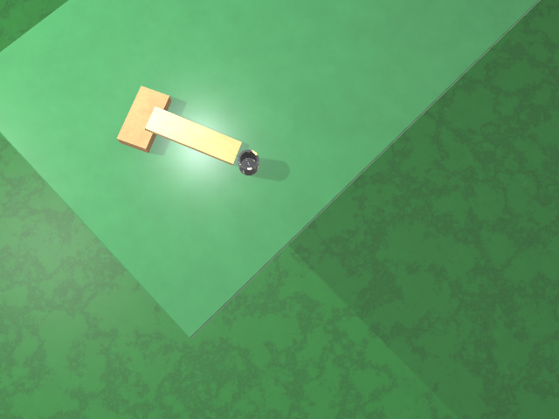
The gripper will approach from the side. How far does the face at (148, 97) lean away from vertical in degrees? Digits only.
90
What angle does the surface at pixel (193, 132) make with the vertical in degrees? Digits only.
81
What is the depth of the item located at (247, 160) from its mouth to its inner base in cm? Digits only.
4
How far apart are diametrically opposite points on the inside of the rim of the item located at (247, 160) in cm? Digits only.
3
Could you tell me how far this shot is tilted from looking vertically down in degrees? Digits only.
13
